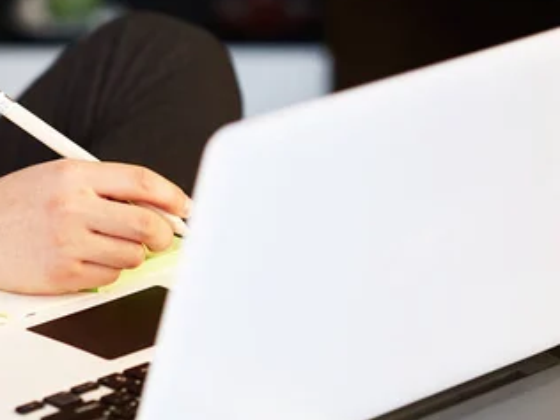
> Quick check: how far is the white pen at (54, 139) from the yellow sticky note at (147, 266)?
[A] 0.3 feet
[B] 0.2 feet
A
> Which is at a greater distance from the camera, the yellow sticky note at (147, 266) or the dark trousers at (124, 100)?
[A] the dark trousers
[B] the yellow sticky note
A
